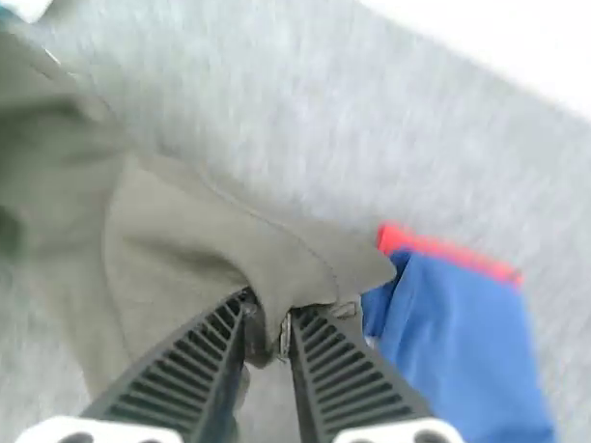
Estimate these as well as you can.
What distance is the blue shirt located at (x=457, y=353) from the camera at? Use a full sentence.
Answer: Relative to the camera, the blue shirt located at (x=457, y=353) sits at a depth of 321 millimetres.
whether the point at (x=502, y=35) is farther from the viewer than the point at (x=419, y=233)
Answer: Yes
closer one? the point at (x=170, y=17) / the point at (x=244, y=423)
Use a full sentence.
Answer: From the camera's viewpoint, the closer of the point at (x=170, y=17) and the point at (x=244, y=423) is the point at (x=244, y=423).
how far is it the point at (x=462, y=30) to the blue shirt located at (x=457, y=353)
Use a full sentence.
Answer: A string stretched from the point at (x=462, y=30) to the blue shirt located at (x=457, y=353) would measure 339 millimetres.
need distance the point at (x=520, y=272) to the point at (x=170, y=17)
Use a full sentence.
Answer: The straight-line distance between the point at (x=520, y=272) and the point at (x=170, y=17) is 384 millimetres.
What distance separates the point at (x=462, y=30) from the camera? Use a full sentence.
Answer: From where the picture was taken, the point at (x=462, y=30) is about 463 millimetres away.
